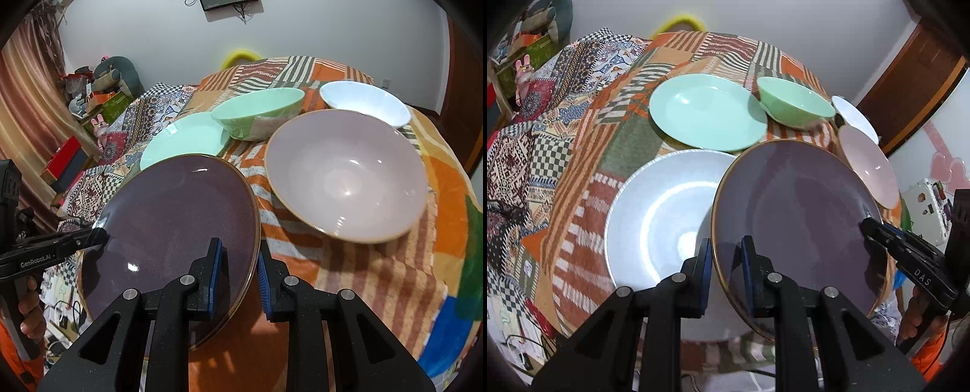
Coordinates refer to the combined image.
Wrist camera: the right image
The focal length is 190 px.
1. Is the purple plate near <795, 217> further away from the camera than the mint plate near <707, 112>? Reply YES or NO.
NO
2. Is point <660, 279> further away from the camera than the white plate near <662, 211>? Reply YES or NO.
NO
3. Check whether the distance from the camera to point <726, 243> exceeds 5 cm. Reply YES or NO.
YES
